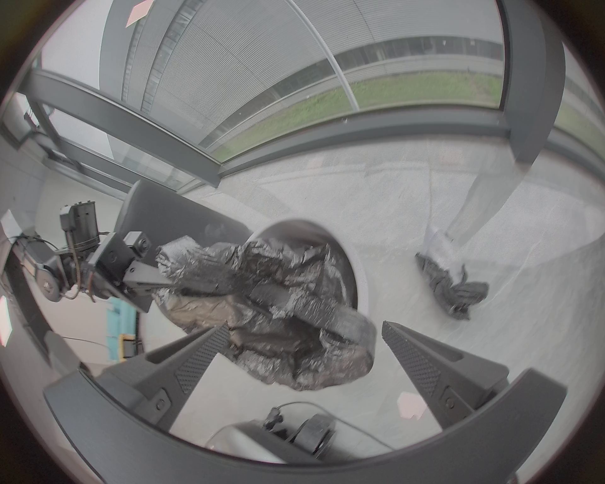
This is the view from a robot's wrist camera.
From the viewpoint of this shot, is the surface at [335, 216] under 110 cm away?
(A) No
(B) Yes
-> B
